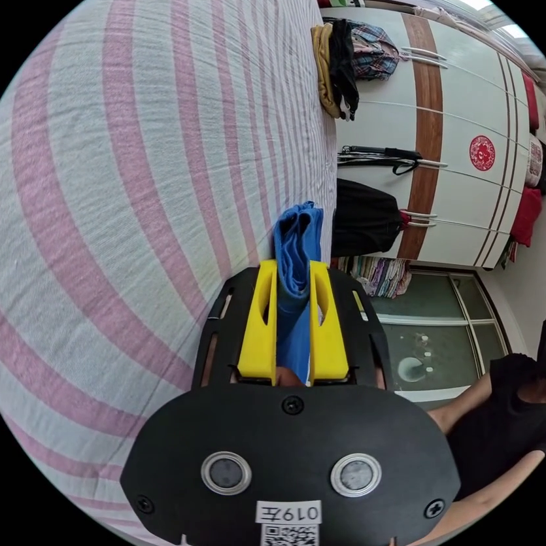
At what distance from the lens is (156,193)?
2.61 inches

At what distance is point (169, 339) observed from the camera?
0.08 meters

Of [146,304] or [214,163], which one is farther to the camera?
[214,163]

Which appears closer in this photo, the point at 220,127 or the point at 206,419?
the point at 206,419

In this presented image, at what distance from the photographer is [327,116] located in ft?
1.72

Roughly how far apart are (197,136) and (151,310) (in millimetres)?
91

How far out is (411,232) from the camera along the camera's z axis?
4.903 feet

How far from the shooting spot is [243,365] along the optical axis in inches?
2.64

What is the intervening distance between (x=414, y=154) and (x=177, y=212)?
1.79 meters

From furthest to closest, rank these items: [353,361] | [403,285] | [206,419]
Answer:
[403,285] → [353,361] → [206,419]

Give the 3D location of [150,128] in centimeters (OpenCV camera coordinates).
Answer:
(-5.3, -5.9, 5.3)

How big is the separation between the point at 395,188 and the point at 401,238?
1.793 ft

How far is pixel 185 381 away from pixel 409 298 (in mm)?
2884

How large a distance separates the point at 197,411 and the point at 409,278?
2689 mm

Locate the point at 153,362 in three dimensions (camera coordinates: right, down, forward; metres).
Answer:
(-0.056, 0.042, 0.070)

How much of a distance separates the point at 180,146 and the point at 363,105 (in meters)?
1.73

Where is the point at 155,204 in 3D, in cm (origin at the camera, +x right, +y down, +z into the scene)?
(-5.1, -2.8, 6.7)

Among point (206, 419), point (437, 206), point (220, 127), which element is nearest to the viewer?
point (206, 419)

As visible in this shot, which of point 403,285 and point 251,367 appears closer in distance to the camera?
point 251,367

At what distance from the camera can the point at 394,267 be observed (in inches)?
75.22

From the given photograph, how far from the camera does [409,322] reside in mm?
1867

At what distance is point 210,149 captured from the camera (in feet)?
0.30

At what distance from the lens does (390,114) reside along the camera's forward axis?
3.040ft
